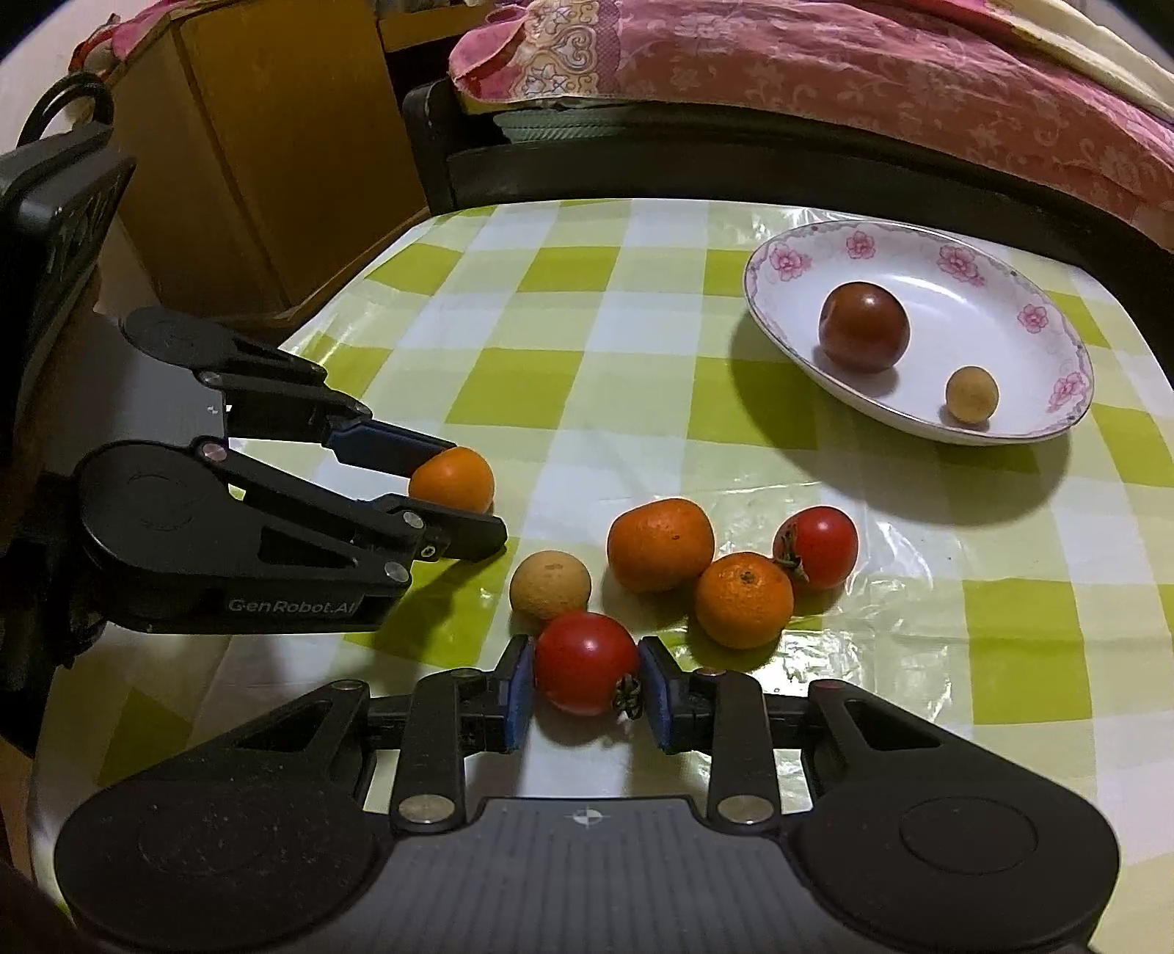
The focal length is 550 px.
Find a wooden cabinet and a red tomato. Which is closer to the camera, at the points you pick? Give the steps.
Wooden cabinet: at (280, 147), depth ~ 53.2 cm
Red tomato: at (584, 660), depth ~ 13.7 cm
Compare the depths: 13.7 < 53.2
Closer to the camera: red tomato
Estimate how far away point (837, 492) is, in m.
0.194
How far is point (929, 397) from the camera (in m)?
0.205
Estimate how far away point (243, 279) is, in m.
0.629
